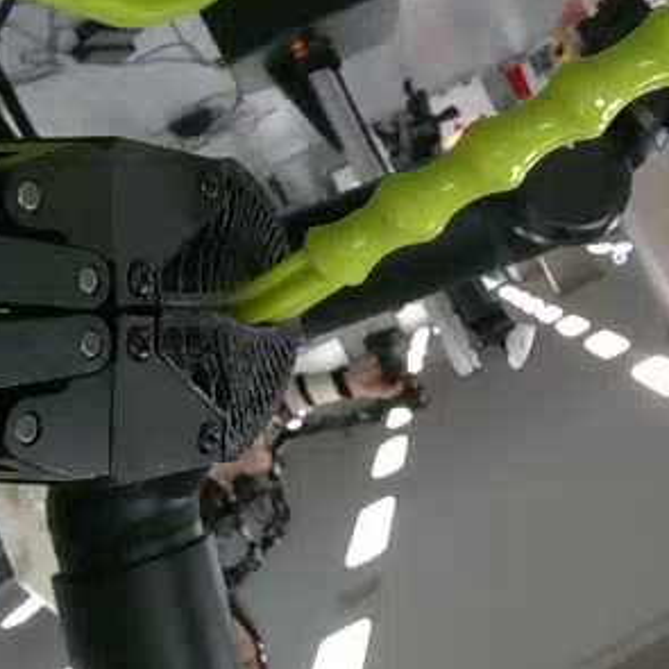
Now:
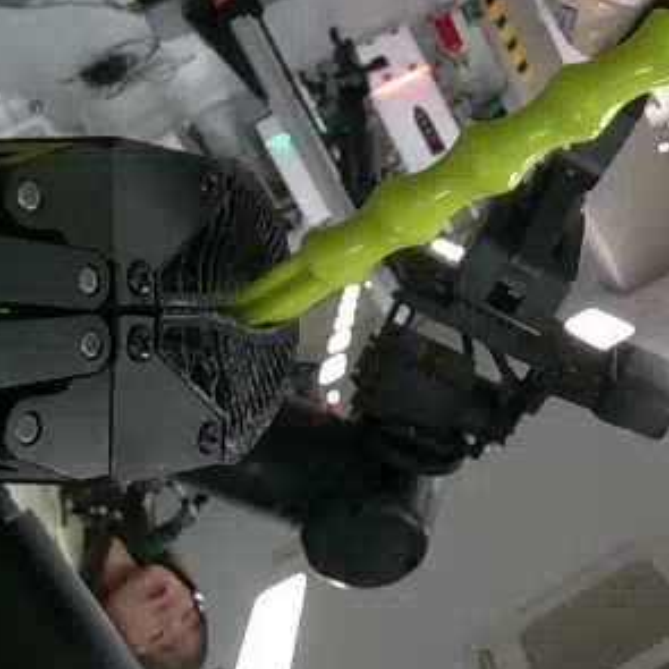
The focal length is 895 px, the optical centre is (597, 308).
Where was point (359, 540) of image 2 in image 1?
moved
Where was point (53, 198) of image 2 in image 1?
on the gripper
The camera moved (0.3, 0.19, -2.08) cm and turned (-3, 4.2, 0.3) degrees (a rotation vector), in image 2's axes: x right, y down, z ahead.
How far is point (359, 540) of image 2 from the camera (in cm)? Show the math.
Match in image 1: it moved, so can't triangulate
Estimated depth ≈ 50.9 cm
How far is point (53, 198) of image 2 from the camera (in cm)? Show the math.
Match in image 1: it moves with the camera, so can't triangulate
Estimated depth ≈ 13.5 cm
